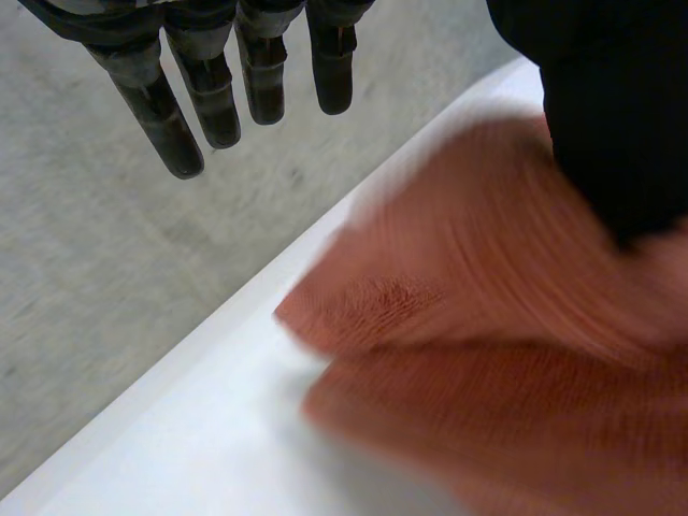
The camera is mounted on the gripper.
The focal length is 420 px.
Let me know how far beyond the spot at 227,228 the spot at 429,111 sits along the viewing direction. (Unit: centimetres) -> around 23.8 cm
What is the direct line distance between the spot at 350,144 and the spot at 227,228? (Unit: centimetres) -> around 27.0 cm
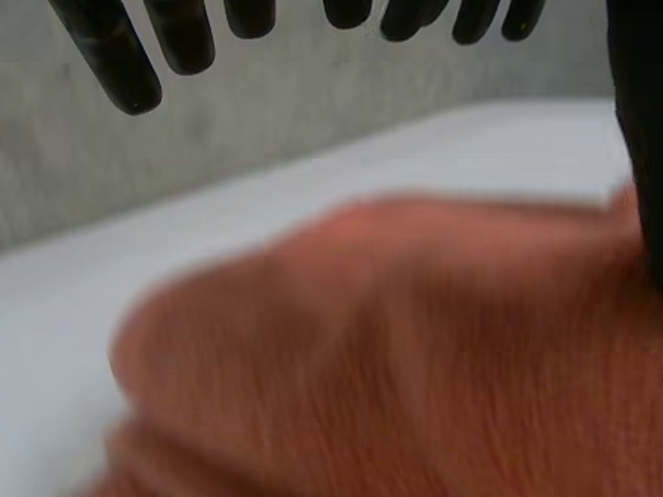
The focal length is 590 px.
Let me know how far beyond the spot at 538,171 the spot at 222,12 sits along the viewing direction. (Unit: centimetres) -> around 9.0 cm
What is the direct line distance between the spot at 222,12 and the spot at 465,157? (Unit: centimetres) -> around 30.6 cm
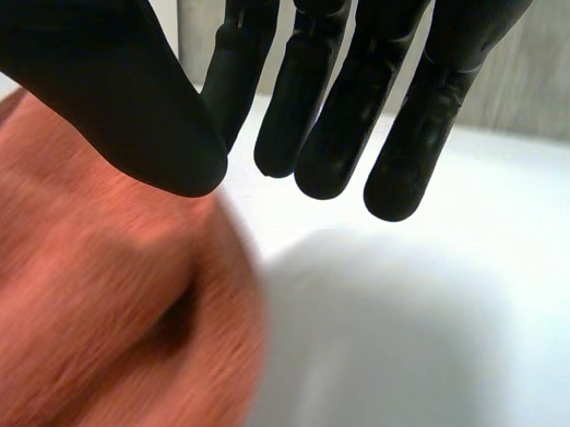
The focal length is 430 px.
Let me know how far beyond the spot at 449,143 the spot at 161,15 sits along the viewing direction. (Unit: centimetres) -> around 24.0 cm
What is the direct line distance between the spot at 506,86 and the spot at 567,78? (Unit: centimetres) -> around 6.2 cm
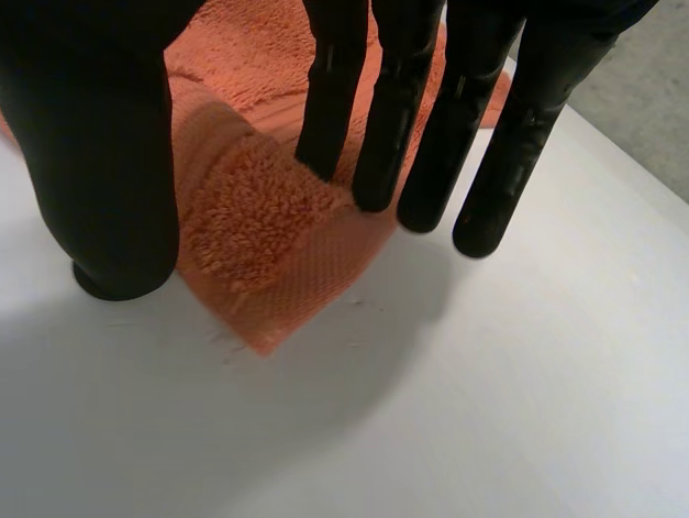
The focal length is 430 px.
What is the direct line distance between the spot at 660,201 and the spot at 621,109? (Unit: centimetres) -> around 14.0 cm
